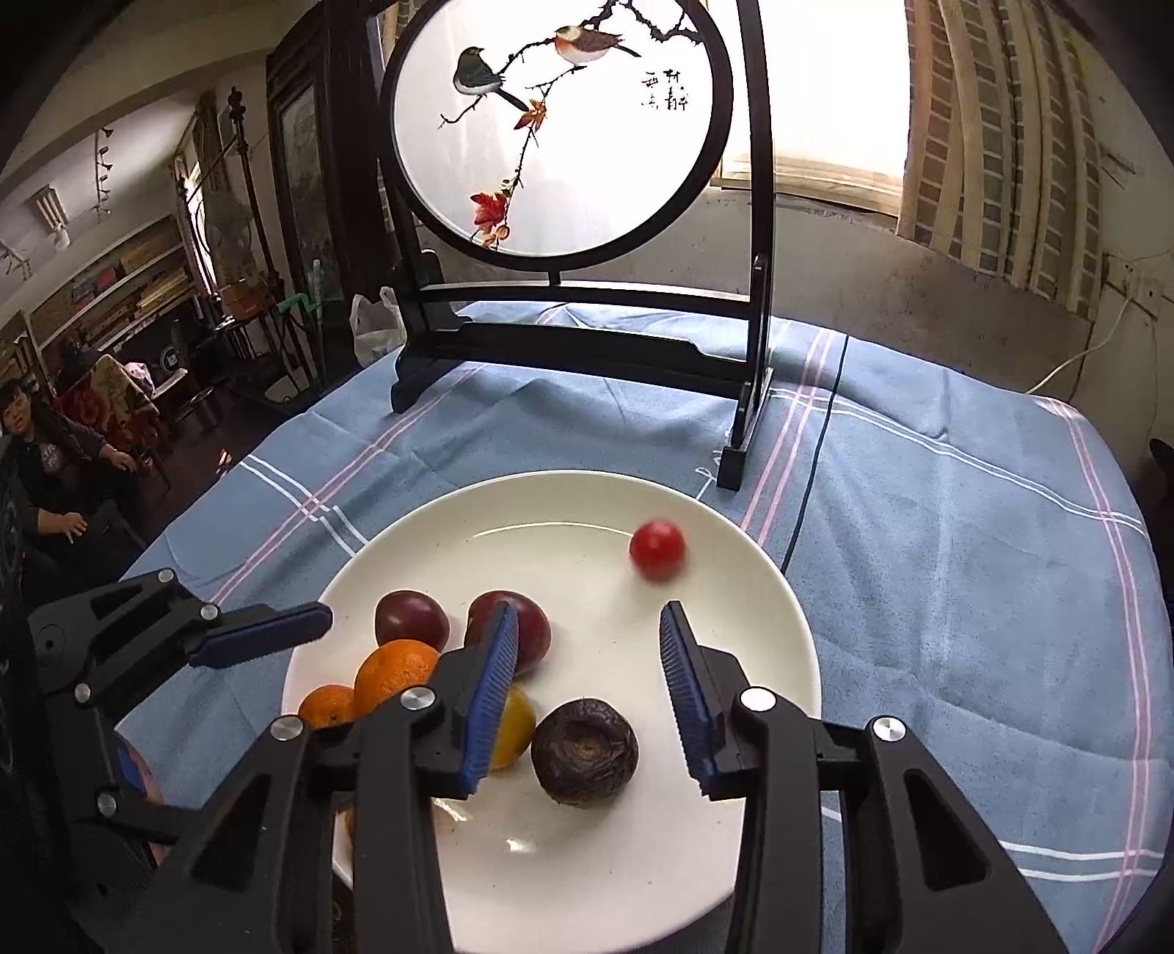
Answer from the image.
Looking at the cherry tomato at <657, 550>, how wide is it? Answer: 1.2 in
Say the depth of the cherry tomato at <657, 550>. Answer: 8.9 in
